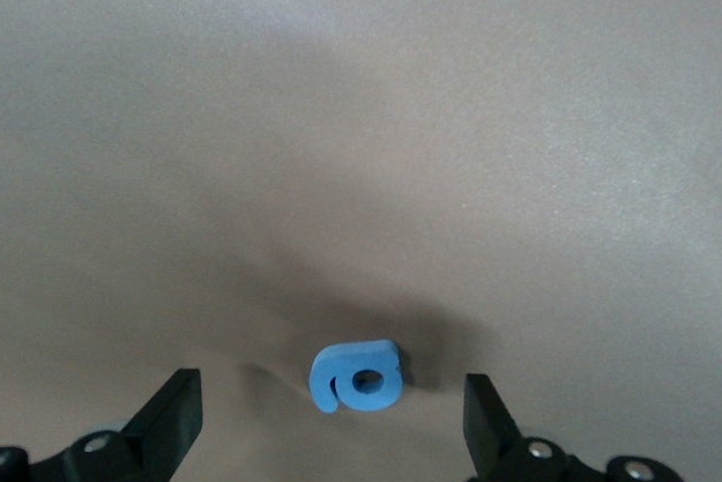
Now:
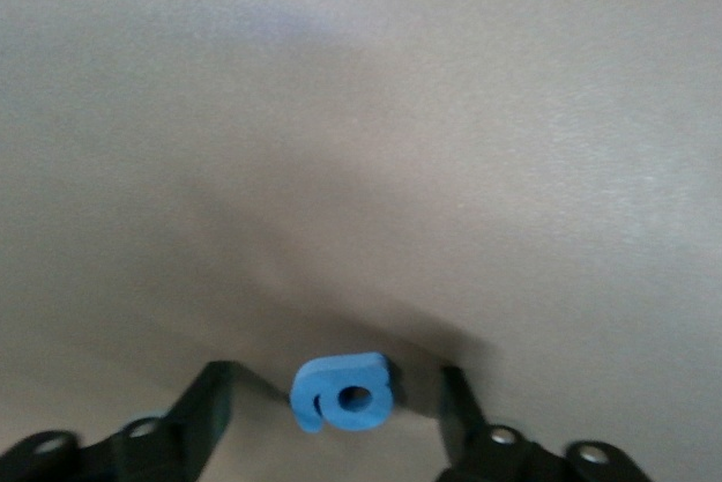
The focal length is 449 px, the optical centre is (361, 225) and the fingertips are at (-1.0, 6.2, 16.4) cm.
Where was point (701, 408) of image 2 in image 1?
[687, 393]
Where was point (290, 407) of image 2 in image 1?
[308, 389]
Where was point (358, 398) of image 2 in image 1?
[370, 381]
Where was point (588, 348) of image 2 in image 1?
[581, 337]
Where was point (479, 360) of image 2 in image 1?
[482, 346]
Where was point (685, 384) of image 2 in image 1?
[672, 370]
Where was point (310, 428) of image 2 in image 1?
[327, 408]
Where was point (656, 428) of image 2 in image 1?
[646, 411]
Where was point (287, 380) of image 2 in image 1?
[304, 365]
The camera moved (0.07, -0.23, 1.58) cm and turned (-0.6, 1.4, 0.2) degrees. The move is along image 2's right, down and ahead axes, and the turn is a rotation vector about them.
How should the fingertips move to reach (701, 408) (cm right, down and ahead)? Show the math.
In image 1: (687, 393)
Lens distortion: small
Corrected for the turn = (687, 393) rotated by (0.6, -1.4, -0.2) degrees = (670, 384)
Parallax in x = 670 − 701 = -31 px
Pixels from centre = 670 − 361 = 309 px
Depth = (focal length × move right − pixels from centre × move ahead) ÷ parallax = (449 × 0.07 − 309 × 1.58) ÷ (-31) = (31.43 − 488.22) ÷ (-31) = -456.79 ÷ (-31) = 14.7 cm
Right of the camera = (x − centre x) × depth ÷ focal length = (701 − 361) × 14.7 ÷ 449 = 11.1 cm
Down from the camera = (y − centre y) × depth ÷ focal length = (408 − 225) × 14.7 ÷ 449 = 6.0 cm
From the fingertips = (right, down, depth) − fingertips = (11.1, 6.0, 14.7) − (-1.0, 6.2, 16.4) = (12.1, -0.2, -1.7) cm
Between the fingers? no
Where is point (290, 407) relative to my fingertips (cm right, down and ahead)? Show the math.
In image 1: (308, 389)
Lens distortion: small
Corrected for the turn = (308, 389) rotated by (0.6, -1.4, -0.2) degrees = (298, 384)
Parallax in y = 384 − 407 = -23 px
Pixels from centre = 384 − 225 = 159 px
Depth = (focal length × move down − pixels from centre × move ahead) ÷ parallax = (449 × (-0.23) − 159 × 1.58) ÷ (-23) = (-103.27 − 251.22) ÷ (-23) = -354.49 ÷ (-23) = 15.4 cm
Right of the camera = (x − centre x) × depth ÷ focal length = (290 − 361) × 15.4 ÷ 449 = -2.4 cm
Down from the camera = (y − centre y) × depth ÷ focal length = (407 − 225) × 15.4 ÷ 449 = 6.2 cm
From the fingertips = (right, down, depth) − fingertips = (-2.4, 6.2, 15.4) − (-1.0, 6.2, 16.4) = (-1.4, 0.0, -1.0) cm
Between the fingers? yes
